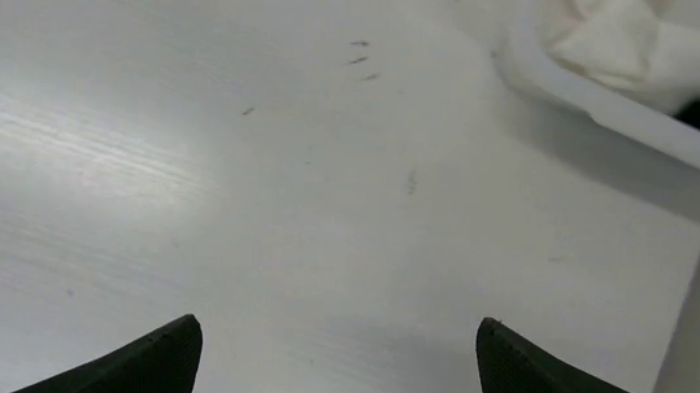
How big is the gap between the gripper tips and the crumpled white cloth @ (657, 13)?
25.9 centimetres

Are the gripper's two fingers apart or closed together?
Apart, with a wide gap

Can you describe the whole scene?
The camera looks down at a pale, slightly shiny surface with a few small dark scuff marks. Part of a white container holding crumpled off-white material that looks like cloth sits in the top right corner. The tips of two black gripper fingers reach in from the bottom edge, with nothing between them.

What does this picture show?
A mostly bare, scuffed white surface seen from above, with two black gripper fingers at the bottom and part of a white container at the top right.

